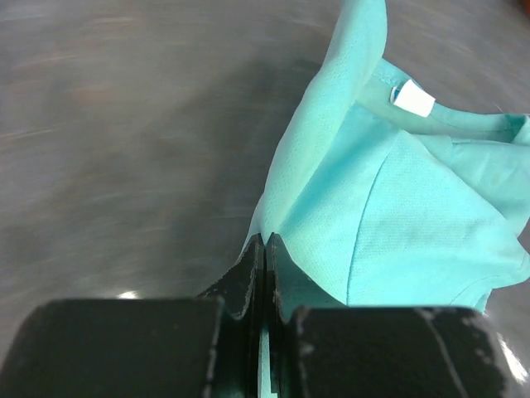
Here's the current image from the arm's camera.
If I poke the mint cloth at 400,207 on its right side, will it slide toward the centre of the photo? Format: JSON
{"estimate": "yes"}
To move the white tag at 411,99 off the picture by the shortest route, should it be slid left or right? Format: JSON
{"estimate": "right"}
